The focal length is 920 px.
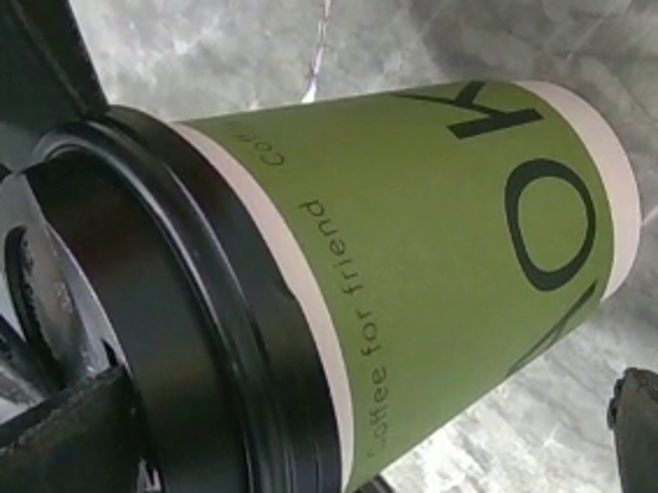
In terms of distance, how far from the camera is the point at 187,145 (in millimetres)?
152

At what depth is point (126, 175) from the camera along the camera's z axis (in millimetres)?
145

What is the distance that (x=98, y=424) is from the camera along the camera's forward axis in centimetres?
12.9

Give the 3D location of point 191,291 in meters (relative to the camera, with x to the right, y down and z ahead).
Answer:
(-0.020, 0.007, 0.139)

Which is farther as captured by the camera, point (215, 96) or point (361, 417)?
point (215, 96)

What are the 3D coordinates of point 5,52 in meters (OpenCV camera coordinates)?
(-0.064, -0.039, 0.190)

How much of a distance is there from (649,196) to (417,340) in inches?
3.15

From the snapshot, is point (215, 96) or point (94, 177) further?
point (215, 96)

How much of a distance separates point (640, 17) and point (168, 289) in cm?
11.9

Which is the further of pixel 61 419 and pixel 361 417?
pixel 361 417

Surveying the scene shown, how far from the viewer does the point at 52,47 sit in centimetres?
18.9

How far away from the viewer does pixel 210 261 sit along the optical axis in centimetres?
13.8

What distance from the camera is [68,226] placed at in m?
0.14

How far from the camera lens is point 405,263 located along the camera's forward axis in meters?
0.15

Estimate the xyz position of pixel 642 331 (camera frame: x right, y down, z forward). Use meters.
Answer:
(0.077, 0.021, 0.217)

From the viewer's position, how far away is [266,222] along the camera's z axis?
145mm

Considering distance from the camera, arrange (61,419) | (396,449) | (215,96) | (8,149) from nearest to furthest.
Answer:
(61,419) → (396,449) → (8,149) → (215,96)

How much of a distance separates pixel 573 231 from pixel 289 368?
76mm

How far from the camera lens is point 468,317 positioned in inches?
6.46

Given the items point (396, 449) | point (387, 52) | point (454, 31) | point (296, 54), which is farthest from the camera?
point (296, 54)

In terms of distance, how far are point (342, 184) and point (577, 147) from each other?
2.50 inches

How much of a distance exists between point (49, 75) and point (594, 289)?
0.12 metres
